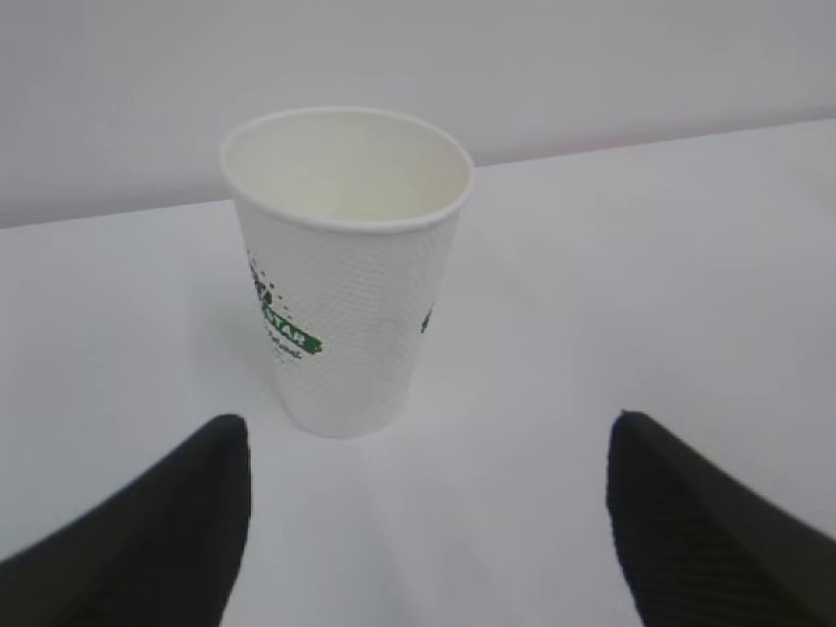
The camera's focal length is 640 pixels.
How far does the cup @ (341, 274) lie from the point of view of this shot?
20.3 centimetres
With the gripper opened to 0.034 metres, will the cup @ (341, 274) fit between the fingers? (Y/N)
N
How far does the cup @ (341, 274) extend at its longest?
12.1 centimetres
